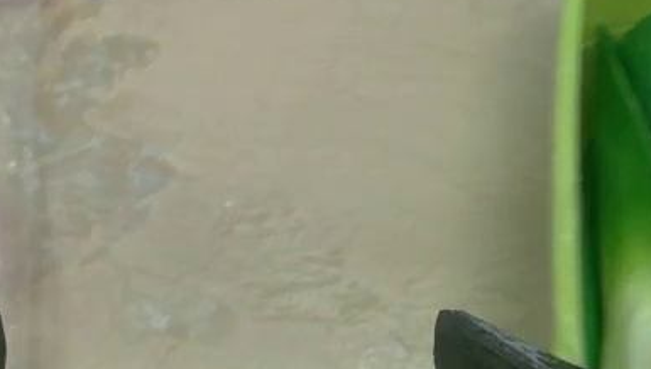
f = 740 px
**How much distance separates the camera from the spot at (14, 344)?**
36.2 centimeters

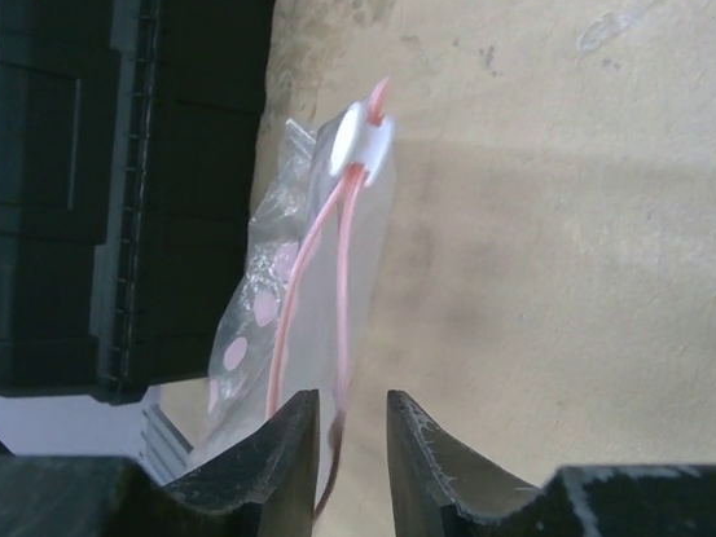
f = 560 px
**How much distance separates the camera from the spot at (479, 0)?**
30.1 centimeters

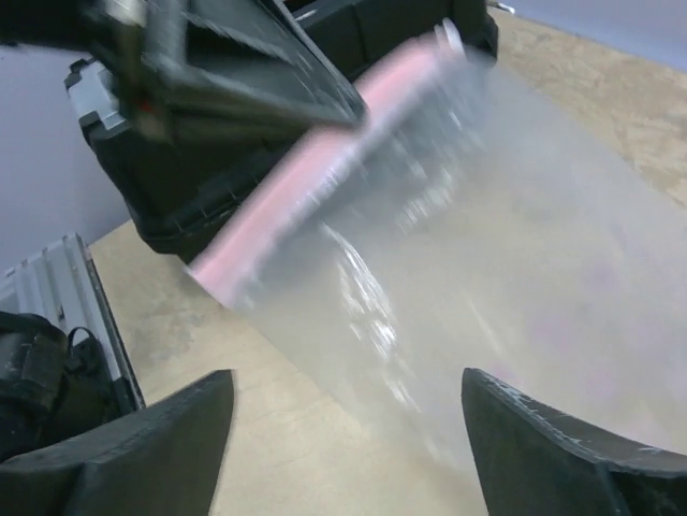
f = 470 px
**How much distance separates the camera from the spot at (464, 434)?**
36.0 centimeters

